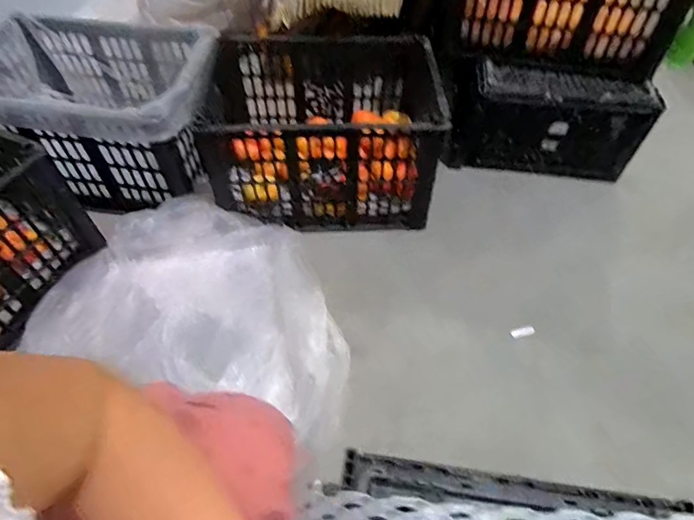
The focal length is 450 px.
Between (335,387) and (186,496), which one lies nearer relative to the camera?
(186,496)

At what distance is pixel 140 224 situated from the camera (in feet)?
2.889

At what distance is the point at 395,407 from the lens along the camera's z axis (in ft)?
2.488

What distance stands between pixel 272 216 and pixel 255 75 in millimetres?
340

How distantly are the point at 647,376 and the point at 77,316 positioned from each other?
98.2cm

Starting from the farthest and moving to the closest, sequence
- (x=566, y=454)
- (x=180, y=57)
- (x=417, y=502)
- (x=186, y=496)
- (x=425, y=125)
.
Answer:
(x=180, y=57) > (x=425, y=125) > (x=566, y=454) > (x=417, y=502) > (x=186, y=496)

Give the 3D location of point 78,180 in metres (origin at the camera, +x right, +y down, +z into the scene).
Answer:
(-0.575, -0.170, 0.960)

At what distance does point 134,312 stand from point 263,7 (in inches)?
39.46

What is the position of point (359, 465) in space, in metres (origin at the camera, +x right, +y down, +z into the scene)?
(0.015, 0.240, 0.521)

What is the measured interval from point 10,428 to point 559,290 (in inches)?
33.64

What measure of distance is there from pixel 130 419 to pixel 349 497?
0.933 ft

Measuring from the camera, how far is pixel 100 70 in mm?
1059

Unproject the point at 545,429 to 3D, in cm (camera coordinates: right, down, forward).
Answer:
(32.5, 27.7, 72.7)

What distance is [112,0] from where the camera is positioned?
4.579ft

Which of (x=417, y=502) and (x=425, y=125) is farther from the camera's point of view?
(x=425, y=125)

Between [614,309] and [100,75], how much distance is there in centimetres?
123.0

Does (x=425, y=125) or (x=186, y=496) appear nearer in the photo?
(x=186, y=496)

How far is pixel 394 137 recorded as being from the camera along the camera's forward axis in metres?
0.827

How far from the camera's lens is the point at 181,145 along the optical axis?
2.954 feet

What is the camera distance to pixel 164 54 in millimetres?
1020

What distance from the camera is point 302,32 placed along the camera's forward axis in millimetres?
1157

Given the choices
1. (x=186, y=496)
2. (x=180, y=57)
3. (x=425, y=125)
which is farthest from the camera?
(x=180, y=57)

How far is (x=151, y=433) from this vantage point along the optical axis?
1.021ft
